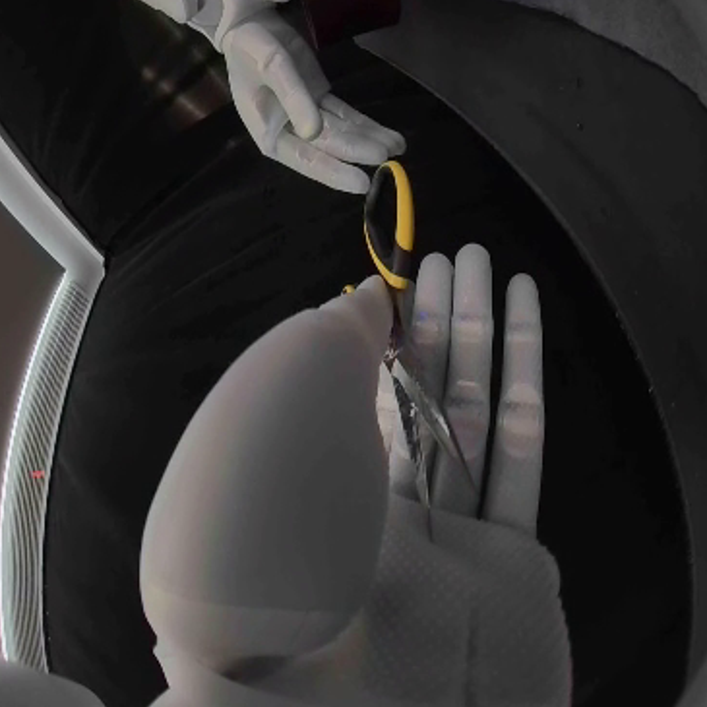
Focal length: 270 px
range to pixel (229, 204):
33in
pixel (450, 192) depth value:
24in
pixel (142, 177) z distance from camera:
36in
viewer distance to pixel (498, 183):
23in
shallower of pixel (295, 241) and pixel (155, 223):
pixel (295, 241)
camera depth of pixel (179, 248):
33in
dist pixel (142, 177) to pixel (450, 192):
52in
